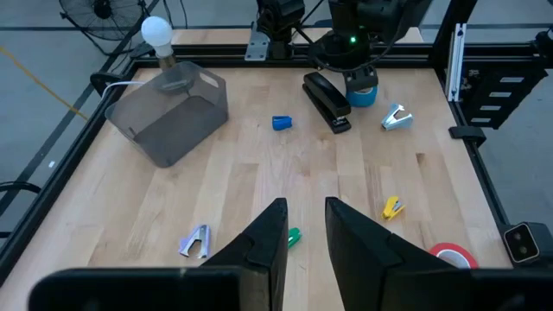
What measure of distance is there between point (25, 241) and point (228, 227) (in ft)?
1.047

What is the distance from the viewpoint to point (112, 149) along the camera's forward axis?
0.546 m

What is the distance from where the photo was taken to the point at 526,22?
2249 mm

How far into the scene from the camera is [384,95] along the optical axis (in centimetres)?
59.4

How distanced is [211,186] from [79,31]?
9.746 feet

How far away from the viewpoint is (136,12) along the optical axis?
2170mm

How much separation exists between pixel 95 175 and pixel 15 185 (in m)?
1.164

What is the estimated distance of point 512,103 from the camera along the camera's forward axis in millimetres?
673

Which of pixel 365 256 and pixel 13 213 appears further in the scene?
pixel 13 213

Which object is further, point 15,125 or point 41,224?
point 15,125

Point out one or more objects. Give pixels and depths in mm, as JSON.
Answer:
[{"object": "black stapler", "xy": [327, 98], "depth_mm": 528}]

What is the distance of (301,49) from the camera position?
679mm

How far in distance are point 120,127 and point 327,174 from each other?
37.1 centimetres

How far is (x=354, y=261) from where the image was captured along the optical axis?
0.246ft

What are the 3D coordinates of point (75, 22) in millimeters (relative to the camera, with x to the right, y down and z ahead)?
(-1571, -1057, 2141)

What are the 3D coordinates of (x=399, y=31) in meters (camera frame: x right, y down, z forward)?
(0.177, -0.186, 0.406)

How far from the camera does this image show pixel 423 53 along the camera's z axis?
0.651 m

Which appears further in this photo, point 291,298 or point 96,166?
point 96,166
